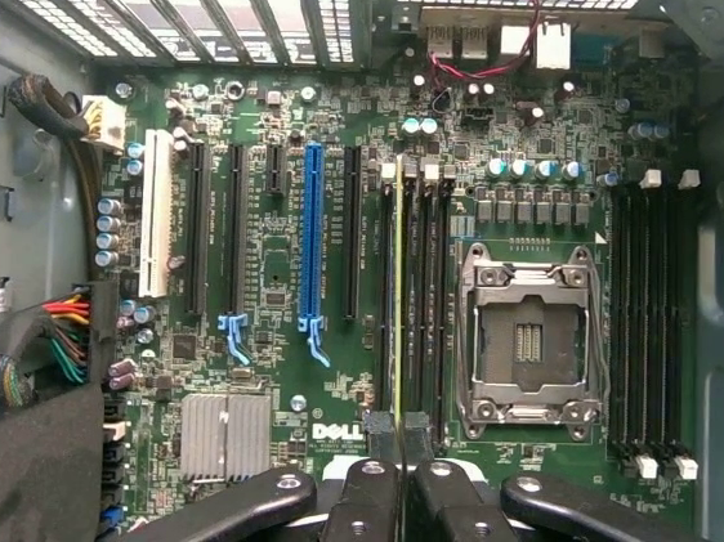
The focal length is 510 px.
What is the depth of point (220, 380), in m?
0.269
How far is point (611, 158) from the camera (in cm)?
27.5
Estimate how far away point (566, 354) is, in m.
0.269
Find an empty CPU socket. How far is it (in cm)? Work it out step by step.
Location: (528, 336)
Edges: (527, 263), (529, 423)
Size in pixels = √((529 - 527)² + (423 - 263)²) = 160 px
True size ≈ 8.4 cm
Distance from the camera = focal length × true size / size in pixels = 510 × 8.4 / 160 = 26.8 cm
